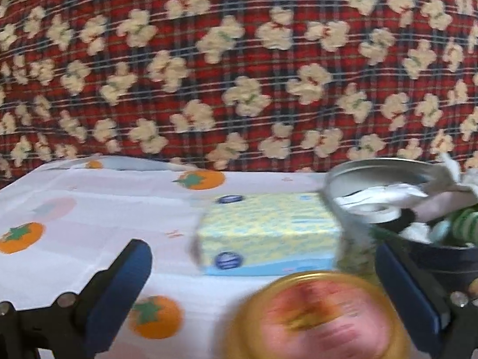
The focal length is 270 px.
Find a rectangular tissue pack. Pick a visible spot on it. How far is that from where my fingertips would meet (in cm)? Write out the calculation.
Where the fingertips would meet: at (261, 236), depth ≈ 13.1 cm
Rectangular tissue pack: at (267, 238), depth ≈ 23.1 cm
Ahead = object depth - fingertip depth = 23.1 - 13.1 = 10.0 cm
Right of the fingertips ≈ 0.5 cm
Down from the fingertips ≈ 2.9 cm
Distance = √(ahead² + right² + down²) = √(10.0² + 0.5² + 2.9²) = 10.4 cm
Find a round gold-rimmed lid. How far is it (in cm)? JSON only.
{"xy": [315, 347], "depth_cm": 11.9}
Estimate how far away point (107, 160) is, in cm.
50.2
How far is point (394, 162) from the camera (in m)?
0.406
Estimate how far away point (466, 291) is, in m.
0.175
